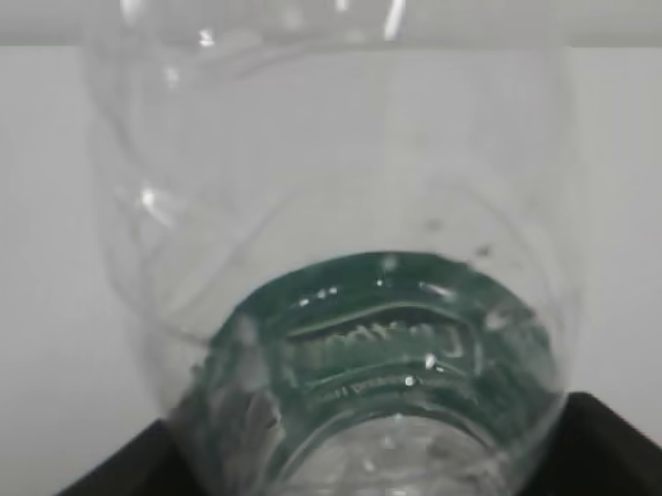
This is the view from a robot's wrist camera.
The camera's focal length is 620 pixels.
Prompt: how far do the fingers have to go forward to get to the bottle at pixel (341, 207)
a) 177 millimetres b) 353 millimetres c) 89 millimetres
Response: a)

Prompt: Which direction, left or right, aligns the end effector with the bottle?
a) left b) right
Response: a)

